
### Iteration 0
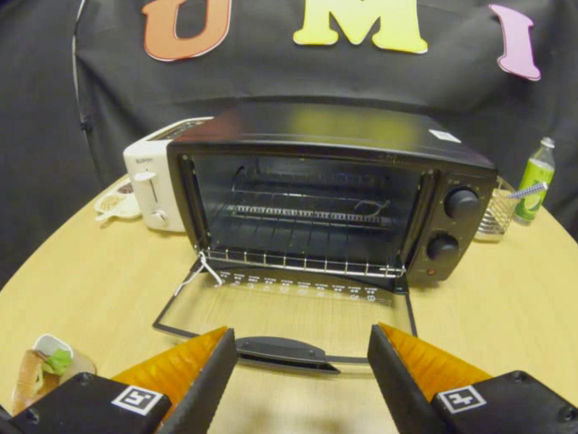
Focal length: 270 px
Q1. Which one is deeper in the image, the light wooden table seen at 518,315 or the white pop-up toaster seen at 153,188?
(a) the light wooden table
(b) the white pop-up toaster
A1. b


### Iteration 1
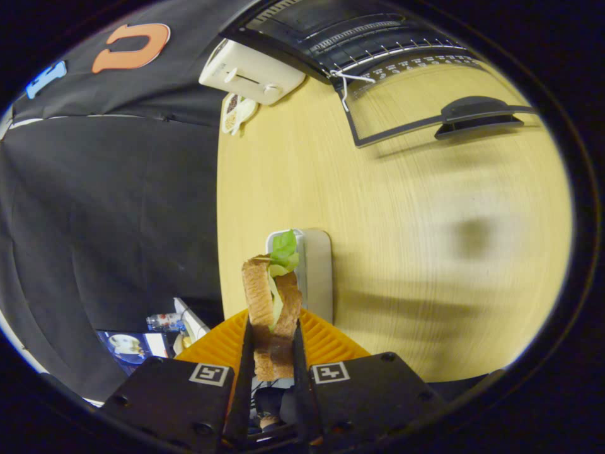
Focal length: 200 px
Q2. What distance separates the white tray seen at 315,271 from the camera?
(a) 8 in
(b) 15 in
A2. a


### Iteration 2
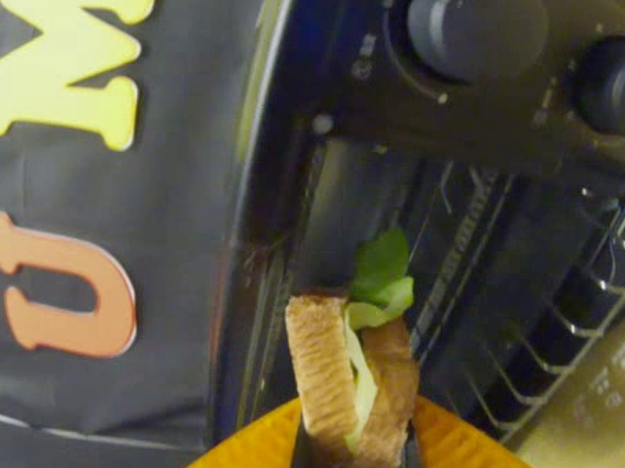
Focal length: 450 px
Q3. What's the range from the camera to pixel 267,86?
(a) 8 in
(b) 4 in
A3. b

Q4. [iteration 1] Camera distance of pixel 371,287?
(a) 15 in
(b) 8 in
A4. b


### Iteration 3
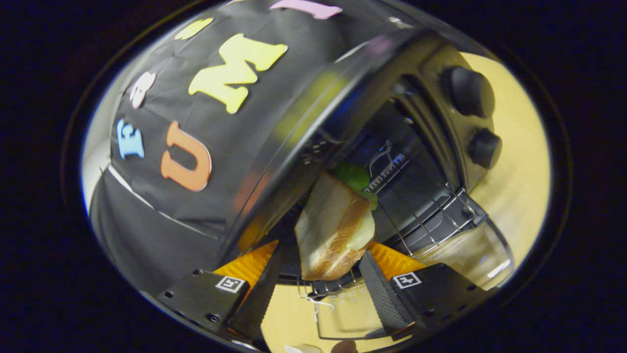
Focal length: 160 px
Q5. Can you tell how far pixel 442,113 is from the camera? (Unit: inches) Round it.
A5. 2 in

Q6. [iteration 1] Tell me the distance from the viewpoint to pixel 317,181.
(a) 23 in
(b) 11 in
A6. b


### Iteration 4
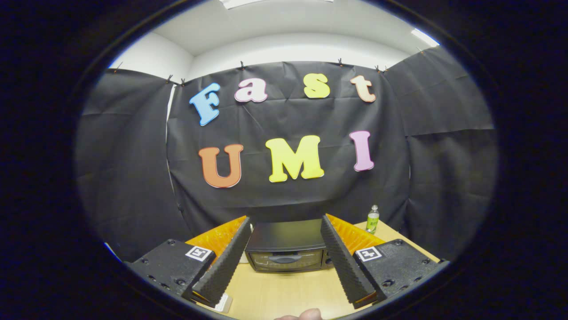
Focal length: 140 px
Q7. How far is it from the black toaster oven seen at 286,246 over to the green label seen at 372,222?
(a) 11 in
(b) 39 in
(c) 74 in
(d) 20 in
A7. d

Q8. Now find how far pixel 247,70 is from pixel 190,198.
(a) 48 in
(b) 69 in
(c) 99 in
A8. a

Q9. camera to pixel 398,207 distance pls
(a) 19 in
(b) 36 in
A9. b

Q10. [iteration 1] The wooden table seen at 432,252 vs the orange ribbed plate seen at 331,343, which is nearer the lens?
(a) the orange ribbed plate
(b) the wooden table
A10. a

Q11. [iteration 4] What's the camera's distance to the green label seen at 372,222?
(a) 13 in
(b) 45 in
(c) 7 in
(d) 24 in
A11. d


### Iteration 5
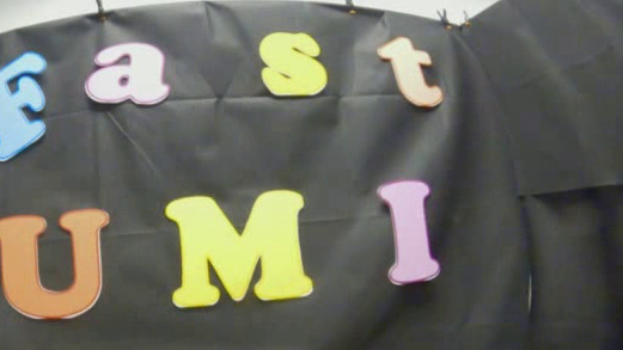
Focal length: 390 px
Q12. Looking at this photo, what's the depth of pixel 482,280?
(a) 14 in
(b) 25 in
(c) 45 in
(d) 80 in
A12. c

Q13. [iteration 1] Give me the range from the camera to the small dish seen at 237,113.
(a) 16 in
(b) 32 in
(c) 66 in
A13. a

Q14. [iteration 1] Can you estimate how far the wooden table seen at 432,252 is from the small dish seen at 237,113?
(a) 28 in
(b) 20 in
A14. b

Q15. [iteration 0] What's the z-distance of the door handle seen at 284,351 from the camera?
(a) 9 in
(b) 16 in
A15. a

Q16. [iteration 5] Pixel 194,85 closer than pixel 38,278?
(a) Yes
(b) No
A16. b

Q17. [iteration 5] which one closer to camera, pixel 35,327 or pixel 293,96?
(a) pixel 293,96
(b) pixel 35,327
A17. b

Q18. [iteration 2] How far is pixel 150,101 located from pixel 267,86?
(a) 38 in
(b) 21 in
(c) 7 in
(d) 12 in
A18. b

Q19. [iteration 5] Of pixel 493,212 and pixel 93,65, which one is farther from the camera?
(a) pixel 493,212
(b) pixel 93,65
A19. a

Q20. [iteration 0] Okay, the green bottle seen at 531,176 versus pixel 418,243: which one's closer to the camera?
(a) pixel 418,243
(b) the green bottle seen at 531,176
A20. a

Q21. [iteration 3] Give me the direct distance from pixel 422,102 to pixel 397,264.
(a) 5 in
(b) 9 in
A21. a

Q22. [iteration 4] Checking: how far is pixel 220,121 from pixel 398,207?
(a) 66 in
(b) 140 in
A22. a

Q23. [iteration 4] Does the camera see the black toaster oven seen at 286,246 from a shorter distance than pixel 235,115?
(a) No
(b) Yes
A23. b

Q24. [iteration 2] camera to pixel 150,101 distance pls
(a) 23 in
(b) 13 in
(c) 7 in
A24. a

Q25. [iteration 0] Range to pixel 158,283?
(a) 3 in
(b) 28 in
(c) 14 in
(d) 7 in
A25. c

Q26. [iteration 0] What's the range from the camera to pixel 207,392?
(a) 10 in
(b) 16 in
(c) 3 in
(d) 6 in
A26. c

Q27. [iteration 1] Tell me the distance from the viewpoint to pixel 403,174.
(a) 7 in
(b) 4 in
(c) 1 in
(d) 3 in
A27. a

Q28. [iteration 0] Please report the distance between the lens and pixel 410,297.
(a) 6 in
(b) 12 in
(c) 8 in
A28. b

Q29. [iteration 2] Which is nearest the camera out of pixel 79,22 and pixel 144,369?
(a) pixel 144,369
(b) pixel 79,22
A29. b

